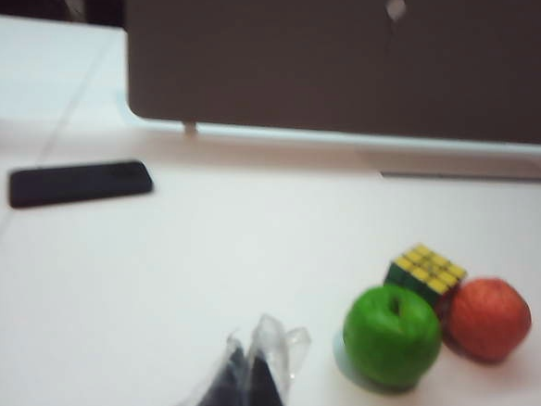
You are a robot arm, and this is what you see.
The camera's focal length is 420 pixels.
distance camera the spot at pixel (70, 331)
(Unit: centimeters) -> 36.8
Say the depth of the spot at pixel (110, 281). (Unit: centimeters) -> 42.3
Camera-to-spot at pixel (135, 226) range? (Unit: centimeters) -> 50.2
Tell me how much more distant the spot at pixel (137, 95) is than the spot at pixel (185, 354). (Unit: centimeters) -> 31.6
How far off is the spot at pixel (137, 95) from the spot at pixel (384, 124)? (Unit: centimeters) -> 44.4
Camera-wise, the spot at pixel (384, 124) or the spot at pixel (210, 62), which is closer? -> spot at pixel (210, 62)
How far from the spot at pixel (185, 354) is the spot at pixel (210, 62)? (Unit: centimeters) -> 46.7
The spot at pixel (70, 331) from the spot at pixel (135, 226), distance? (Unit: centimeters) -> 15.7
